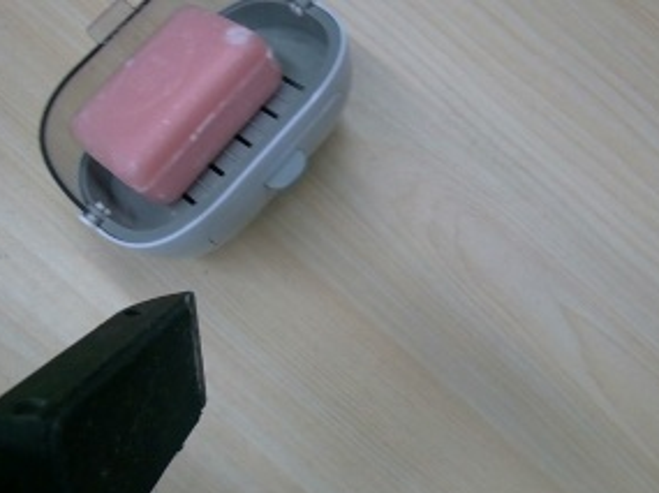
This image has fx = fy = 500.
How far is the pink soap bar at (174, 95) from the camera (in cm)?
20.0
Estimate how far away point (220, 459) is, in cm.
23.4
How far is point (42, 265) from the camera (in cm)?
23.6
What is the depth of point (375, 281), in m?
0.25
